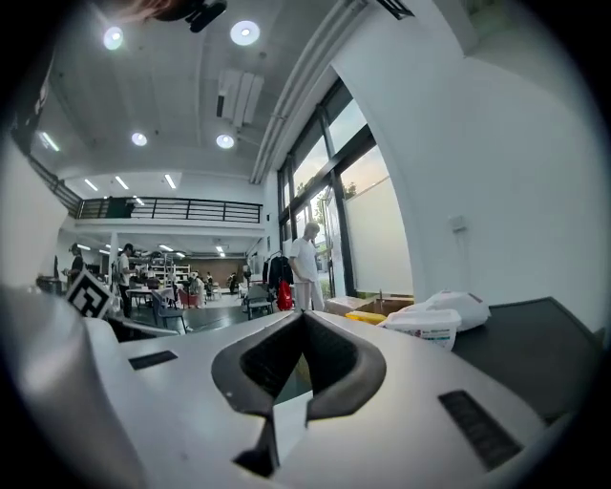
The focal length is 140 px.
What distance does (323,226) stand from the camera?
7.980 feet

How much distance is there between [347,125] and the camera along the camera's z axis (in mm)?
1927

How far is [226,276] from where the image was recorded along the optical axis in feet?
19.67

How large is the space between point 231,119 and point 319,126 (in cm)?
298.1

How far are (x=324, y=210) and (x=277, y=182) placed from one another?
109.94 inches

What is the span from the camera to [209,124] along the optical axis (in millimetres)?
3402

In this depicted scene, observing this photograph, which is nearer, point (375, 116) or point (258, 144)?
point (375, 116)

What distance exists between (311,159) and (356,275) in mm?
2488

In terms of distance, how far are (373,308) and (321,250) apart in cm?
137.7

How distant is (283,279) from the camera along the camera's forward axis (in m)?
2.92

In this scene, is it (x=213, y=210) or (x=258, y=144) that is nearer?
(x=258, y=144)

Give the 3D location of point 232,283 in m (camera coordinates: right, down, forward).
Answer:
(-3.140, 1.933, 5.692)

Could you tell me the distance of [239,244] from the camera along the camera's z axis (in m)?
5.71

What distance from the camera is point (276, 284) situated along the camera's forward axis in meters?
2.87

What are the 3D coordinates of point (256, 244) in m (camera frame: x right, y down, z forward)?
(-2.040, 0.236, 5.824)

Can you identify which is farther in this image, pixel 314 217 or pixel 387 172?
pixel 314 217

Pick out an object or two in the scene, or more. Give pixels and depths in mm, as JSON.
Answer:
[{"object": "white tub", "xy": [429, 327], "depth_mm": 211}]

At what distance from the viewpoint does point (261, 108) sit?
3.24 metres
